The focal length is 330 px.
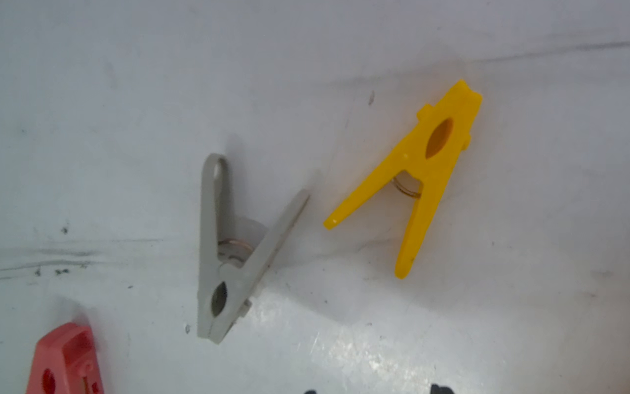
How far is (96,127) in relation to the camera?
0.118m

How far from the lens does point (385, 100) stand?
10.0 cm

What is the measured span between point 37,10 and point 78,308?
0.091 m

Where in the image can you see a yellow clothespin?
(423, 174)

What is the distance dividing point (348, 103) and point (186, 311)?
89 millimetres

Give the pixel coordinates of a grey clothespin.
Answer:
(233, 250)

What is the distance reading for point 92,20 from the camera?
0.365ft

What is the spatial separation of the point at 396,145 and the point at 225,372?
9.9 cm

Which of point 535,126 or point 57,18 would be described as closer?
point 535,126

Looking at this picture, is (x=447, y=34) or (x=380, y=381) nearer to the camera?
(x=447, y=34)

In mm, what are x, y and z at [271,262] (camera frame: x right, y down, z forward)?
(-13, 21, 116)

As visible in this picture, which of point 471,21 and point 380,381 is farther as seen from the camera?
point 380,381

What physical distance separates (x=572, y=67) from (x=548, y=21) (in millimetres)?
15

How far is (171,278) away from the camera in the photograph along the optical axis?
12.4 centimetres

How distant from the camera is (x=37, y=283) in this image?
13.3 cm

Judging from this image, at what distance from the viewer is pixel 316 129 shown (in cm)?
10.5

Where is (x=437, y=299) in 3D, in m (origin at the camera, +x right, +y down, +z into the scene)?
(0.043, 0.033, 0.108)

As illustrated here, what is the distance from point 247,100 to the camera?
0.352 feet

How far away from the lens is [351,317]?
11.5 cm
